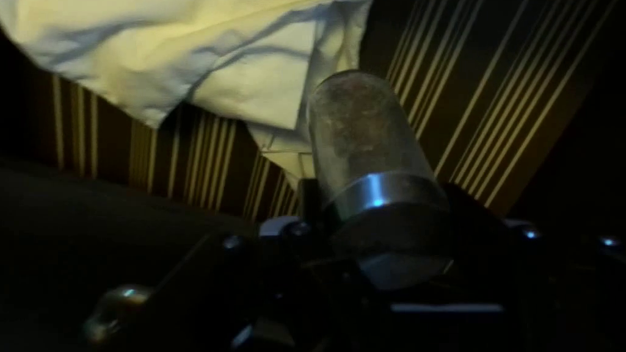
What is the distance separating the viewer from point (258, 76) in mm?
360

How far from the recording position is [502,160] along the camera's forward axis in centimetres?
45.9

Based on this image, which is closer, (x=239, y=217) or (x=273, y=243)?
(x=273, y=243)

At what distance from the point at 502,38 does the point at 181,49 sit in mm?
272

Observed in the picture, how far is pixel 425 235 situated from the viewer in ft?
0.460

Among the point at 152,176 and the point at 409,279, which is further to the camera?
the point at 152,176

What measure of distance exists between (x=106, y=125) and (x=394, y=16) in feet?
1.039

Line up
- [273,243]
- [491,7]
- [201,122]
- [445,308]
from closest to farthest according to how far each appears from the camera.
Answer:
[445,308], [273,243], [491,7], [201,122]

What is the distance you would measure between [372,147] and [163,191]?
413 mm

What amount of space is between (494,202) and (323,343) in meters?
0.443

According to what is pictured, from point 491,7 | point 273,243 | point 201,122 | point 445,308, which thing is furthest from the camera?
point 201,122

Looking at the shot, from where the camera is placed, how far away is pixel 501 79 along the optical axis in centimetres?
41.3

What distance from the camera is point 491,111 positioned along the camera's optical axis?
0.430 m

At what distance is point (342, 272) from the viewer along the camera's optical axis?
0.327 feet

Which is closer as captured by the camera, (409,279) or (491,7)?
(409,279)

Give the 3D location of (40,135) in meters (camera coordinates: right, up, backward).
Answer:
(-0.302, 0.045, -0.484)

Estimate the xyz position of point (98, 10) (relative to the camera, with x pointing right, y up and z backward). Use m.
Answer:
(-0.160, 0.124, -0.326)

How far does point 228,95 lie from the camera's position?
37.1 cm

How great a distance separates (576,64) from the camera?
40.1 cm

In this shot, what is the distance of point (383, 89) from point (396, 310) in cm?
11.3

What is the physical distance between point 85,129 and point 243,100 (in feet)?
0.712

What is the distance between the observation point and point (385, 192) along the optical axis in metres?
0.137

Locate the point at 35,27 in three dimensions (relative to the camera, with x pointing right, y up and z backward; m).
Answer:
(-0.205, 0.110, -0.321)
